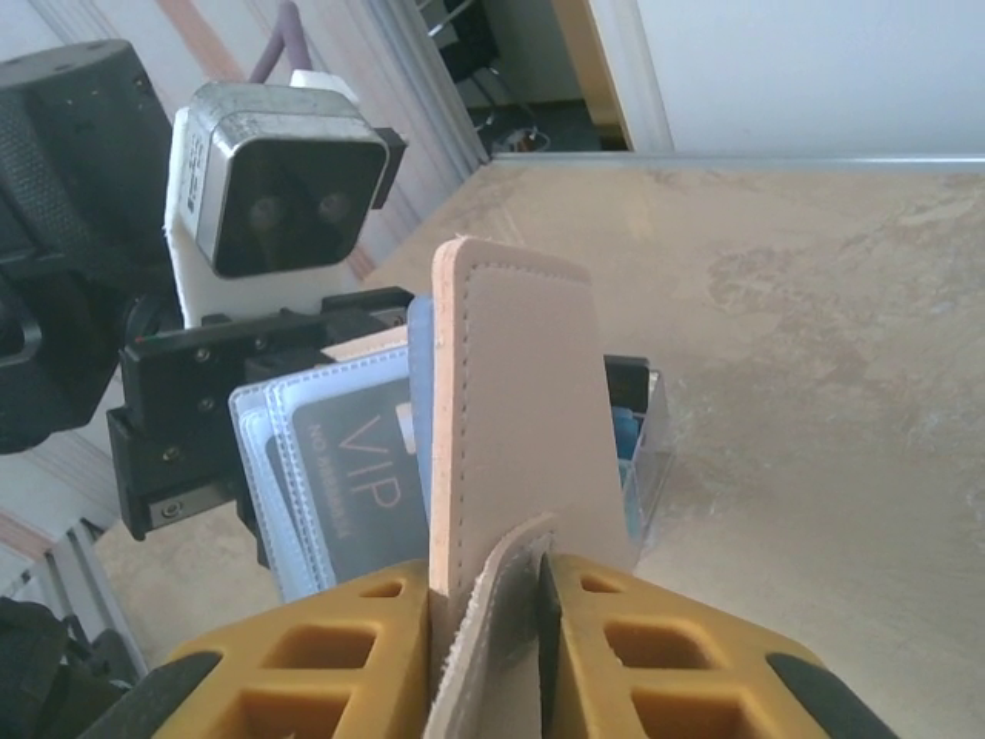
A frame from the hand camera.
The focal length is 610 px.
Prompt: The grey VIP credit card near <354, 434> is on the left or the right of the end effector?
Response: left

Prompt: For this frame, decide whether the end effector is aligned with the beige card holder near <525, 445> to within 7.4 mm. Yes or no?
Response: no

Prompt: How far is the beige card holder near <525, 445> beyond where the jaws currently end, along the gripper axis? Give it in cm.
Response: 1.4 cm

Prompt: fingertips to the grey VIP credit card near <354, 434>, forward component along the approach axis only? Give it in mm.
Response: 33 mm

